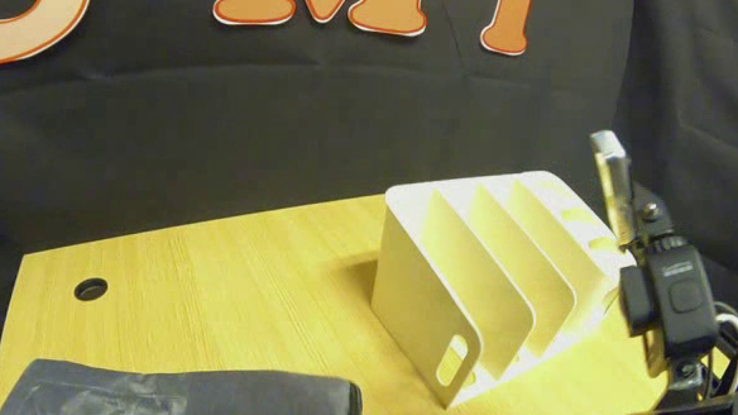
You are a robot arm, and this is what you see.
Operator: The spot at (466,18) or the spot at (191,328): which one is nearer the camera?
Robot: the spot at (191,328)
Operator: How far from the camera would you say the spot at (383,257) is? Roughly is fine.
Robot: 534 mm
Operator: If you stretched a string from the spot at (240,225) straight to the spot at (267,184), how long would it be? Roughly is fine.
Robot: 104 mm
Operator: Does the spot at (267,184) fall at a range of less than 1700 mm from the camera?
Robot: yes
